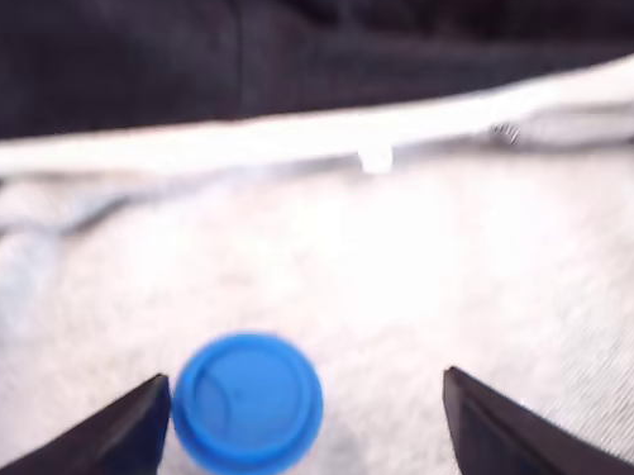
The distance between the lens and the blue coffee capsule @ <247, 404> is 5 inches.
